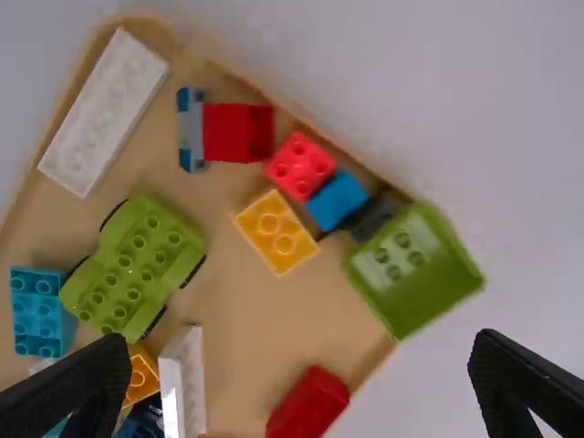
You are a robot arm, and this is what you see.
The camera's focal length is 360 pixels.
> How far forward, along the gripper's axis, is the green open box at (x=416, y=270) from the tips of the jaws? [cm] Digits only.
11.2
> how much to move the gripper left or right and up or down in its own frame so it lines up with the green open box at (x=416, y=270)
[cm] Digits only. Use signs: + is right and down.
(7.1, 4.9)
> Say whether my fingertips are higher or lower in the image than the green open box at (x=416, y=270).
lower
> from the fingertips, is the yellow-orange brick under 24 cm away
yes
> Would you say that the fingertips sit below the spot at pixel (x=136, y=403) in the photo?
no
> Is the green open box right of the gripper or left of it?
right
